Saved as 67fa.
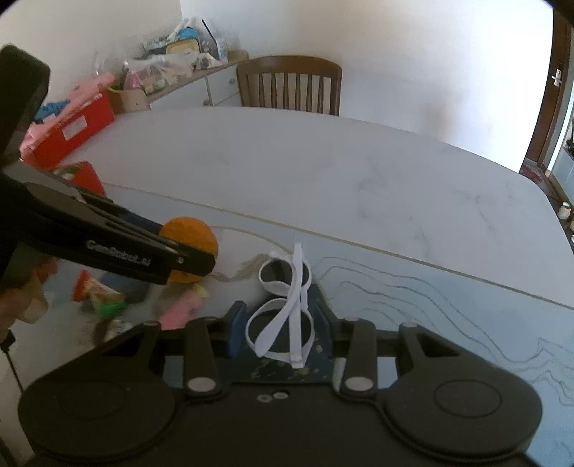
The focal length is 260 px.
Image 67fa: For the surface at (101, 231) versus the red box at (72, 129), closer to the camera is the surface at (101, 231).
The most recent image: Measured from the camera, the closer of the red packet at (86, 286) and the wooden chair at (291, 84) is the red packet.
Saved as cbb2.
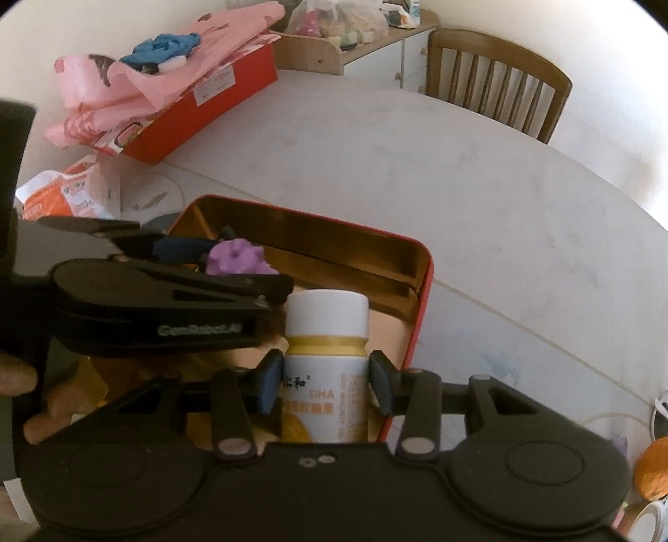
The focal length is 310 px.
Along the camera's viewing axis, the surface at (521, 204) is 27.7 centimetres out.
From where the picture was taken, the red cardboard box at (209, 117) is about 40.1 centimetres away.
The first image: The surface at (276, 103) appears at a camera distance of 106.7 centimetres.
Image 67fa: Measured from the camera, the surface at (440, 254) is 23.0 centimetres away.
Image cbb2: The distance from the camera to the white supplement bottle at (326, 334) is 12.6 centimetres.
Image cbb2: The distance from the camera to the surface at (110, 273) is 9.3 centimetres.
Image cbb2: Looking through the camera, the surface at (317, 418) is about 11.7 centimetres away.
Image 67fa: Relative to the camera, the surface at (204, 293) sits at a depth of 21.6 centimetres.
